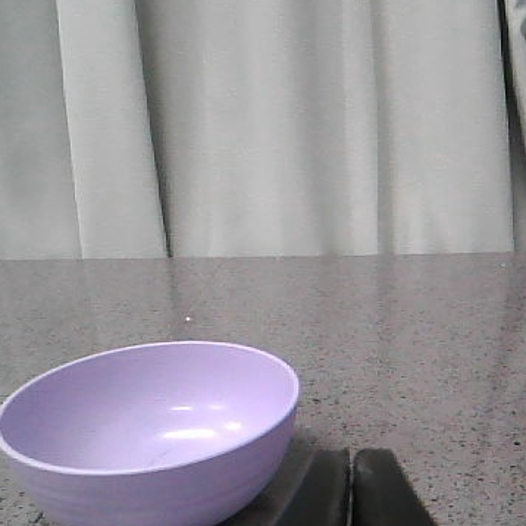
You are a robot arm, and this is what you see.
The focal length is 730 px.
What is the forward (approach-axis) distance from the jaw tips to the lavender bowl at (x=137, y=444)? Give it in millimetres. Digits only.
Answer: 231
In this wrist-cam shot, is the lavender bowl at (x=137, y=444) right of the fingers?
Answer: Nope
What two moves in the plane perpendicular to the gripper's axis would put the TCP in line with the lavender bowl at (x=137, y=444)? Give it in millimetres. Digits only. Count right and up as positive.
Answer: -109, -124
